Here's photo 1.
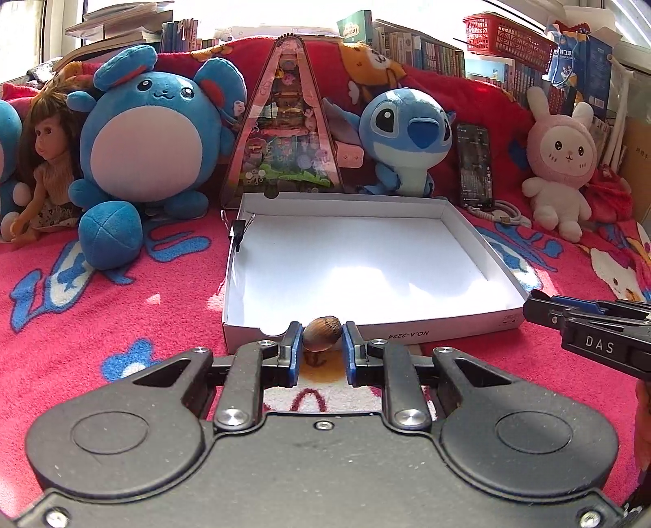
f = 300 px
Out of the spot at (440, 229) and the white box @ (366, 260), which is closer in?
the white box @ (366, 260)
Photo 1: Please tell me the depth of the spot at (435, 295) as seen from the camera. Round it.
approximately 31 centimetres
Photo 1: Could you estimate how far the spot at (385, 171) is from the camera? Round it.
approximately 43 centimetres
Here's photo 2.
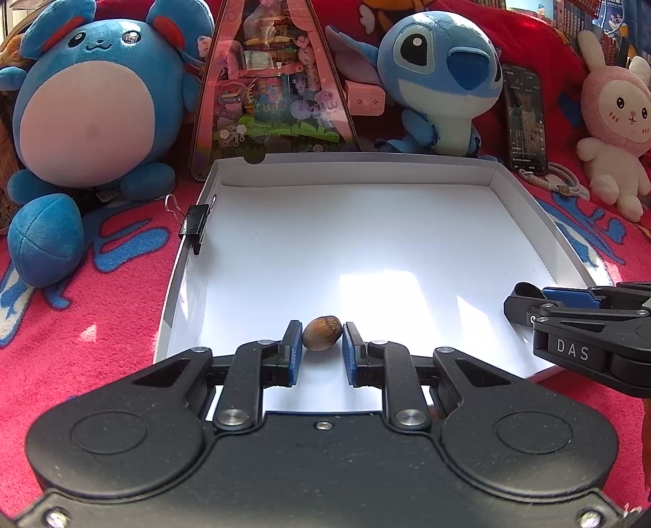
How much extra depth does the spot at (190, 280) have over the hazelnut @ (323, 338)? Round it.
approximately 3 centimetres
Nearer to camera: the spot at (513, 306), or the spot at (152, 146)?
the spot at (513, 306)
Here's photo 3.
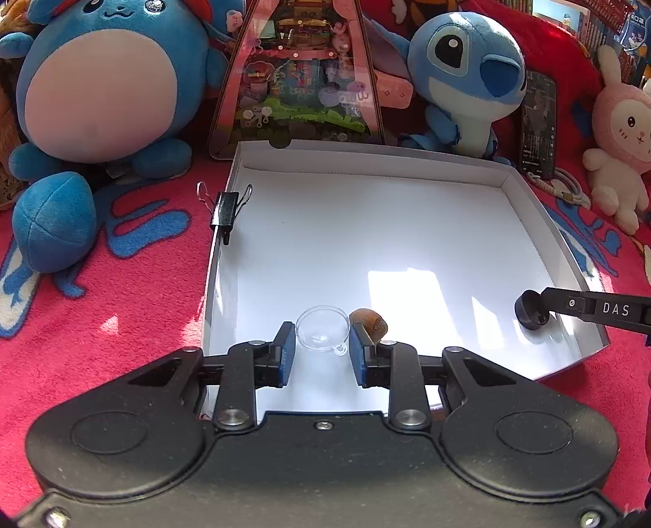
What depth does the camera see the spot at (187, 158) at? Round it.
approximately 26 centimetres
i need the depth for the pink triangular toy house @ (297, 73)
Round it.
approximately 24 centimetres
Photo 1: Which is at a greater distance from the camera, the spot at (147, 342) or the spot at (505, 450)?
the spot at (147, 342)
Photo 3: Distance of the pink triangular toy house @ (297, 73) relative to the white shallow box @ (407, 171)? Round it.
approximately 14 centimetres
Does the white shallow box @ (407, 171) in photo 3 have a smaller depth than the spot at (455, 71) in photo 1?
yes
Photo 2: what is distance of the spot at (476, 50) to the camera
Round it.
approximately 21 centimetres
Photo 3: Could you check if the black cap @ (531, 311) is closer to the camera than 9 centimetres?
no
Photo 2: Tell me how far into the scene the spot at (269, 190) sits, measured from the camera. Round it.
approximately 28 centimetres
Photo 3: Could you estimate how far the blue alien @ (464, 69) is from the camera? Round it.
approximately 22 centimetres
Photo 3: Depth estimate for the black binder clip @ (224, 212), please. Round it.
approximately 19 centimetres
